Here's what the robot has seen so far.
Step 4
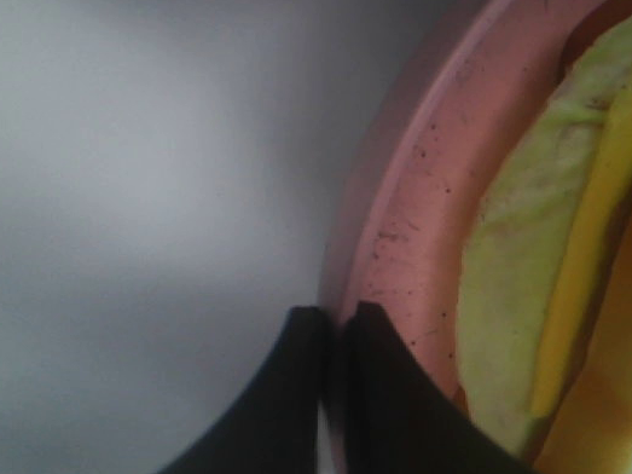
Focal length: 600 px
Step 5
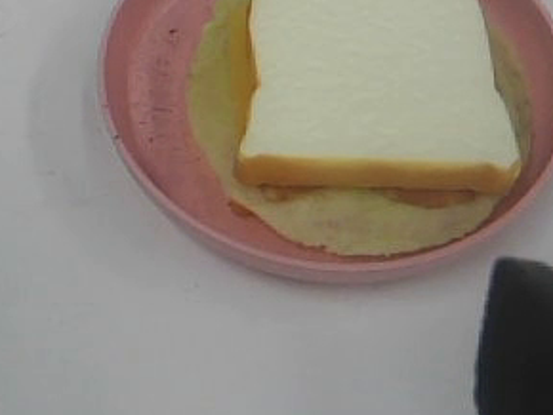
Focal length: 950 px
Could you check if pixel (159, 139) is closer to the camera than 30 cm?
No
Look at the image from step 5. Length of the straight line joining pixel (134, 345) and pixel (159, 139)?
9.3 cm
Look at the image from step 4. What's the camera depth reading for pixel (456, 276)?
14.4 cm
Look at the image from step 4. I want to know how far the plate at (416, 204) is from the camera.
13.2 cm
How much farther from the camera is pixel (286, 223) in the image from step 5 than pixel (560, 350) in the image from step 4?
25.7 cm
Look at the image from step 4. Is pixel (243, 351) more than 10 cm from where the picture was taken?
Yes
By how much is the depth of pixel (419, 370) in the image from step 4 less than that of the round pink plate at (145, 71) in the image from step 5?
34.8 cm
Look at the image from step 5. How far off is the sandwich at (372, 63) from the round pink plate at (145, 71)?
11.1 cm
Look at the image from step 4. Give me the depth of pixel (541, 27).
12.4 cm
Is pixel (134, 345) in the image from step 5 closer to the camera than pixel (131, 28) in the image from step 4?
No
